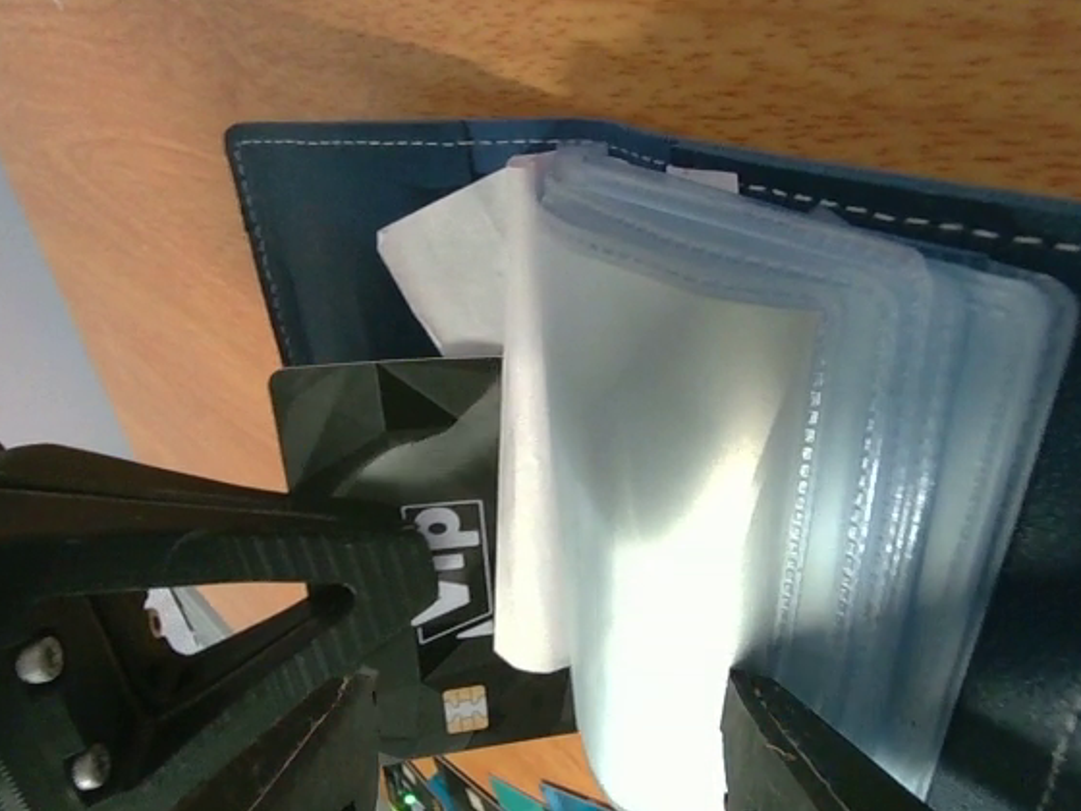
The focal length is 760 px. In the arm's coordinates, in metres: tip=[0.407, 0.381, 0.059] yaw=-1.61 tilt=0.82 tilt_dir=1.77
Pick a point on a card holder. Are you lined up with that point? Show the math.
Card holder: at (1062, 672)
Spot straight below the gripper: (630, 648)
Gap right in the image ~ 0.041 m
Gap up in the image ~ 0.017 m (measured in the arm's xy plane; from this camera angle, the point appears below the landing spot)
Image right, in the arm's axes = (cos(yaw), sin(yaw)) = (cos(-1.61), sin(-1.61)) = (-0.039, -0.999)
Image up, in the arm's axes = (-sin(yaw), cos(yaw)) = (0.999, -0.039)
Move = gap right * image right + gap up * image up = 0.041 * (-0.039, -0.999) + 0.017 * (0.999, -0.039) = (0.015, -0.042) m
Target = tip + move = (0.407, 0.381) + (0.015, -0.042) = (0.422, 0.339) m
Length of the move = sqrt(0.015**2 + (-0.042)**2) = 0.045 m
Lined up (within 0.02 m)? 0.045 >= 0.02, so no
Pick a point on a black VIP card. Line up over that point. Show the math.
Black VIP card: at (410, 798)
Spot straight below the gripper: (630, 648)
Gap right in the image ~ -0.154 m
Gap up in the image ~ -0.278 m
Image right, in the arm's axes = (cos(yaw), sin(yaw)) = (cos(-1.61), sin(-1.61)) = (-0.039, -0.999)
Image up, in the arm's axes = (-sin(yaw), cos(yaw)) = (0.999, -0.039)
Move = gap right * image right + gap up * image up = -0.154 * (-0.039, -0.999) + (-0.278) * (0.999, -0.039) = (-0.272, 0.165) m
Target = tip + move = (0.407, 0.381) + (-0.272, 0.165) = (0.135, 0.546) m
Length of the move = sqrt((-0.272)**2 + 0.165**2) = 0.318 m
Already lined up (within 0.02 m)? 0.318 >= 0.02, so no
